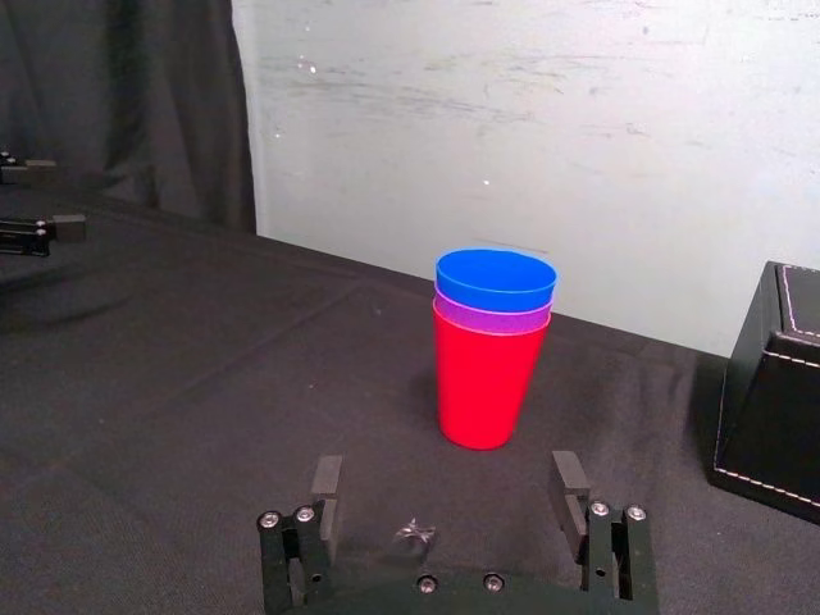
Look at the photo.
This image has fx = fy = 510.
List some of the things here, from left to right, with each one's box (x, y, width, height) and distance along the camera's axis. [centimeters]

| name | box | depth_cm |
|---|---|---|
| red plastic cup | [433, 308, 117, 142] | 26.4 |
| purple plastic cup | [433, 288, 119, 46] | 25.1 |
| blue plastic cup | [436, 249, 121, 64] | 29.1 |
| black leather box | [710, 263, 110, 260] | 25.3 |

